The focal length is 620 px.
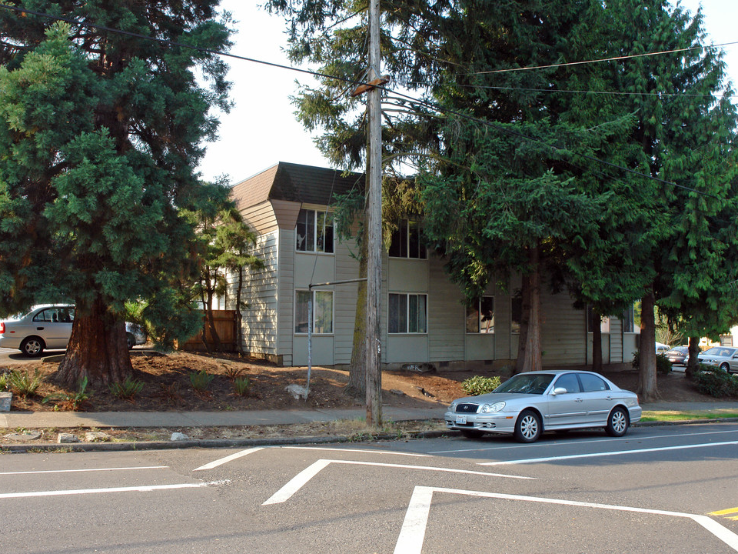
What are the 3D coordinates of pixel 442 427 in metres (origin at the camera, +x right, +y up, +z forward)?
(1.59, -3.26, 13.59)

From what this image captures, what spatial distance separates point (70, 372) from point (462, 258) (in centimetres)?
1178

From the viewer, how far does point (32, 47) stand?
1299 centimetres

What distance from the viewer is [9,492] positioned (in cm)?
671

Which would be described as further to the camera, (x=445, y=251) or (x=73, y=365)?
(x=445, y=251)

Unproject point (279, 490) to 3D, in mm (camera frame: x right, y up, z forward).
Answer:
(-1028, -2447, 7142)

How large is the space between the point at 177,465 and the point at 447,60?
43.3 ft

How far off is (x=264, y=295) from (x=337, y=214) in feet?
19.0

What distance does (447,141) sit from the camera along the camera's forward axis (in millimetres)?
17481

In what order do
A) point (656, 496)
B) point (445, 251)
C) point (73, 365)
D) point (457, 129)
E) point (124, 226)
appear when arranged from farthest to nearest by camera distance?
point (445, 251), point (457, 129), point (73, 365), point (124, 226), point (656, 496)

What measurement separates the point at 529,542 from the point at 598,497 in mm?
2166

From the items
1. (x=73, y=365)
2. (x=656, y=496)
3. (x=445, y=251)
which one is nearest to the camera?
(x=656, y=496)

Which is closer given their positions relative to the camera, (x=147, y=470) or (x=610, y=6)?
(x=147, y=470)

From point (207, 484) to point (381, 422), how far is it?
19.9 feet

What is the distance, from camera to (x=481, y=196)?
16511mm

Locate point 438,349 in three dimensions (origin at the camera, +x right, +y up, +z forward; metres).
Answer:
(2.65, -2.77, 23.82)

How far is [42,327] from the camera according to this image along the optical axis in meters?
19.7

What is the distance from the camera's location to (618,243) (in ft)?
60.5

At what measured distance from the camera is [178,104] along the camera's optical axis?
1355 cm

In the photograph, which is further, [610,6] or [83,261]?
[610,6]

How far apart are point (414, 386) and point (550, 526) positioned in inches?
522

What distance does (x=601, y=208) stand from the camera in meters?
17.5

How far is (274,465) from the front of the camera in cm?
877
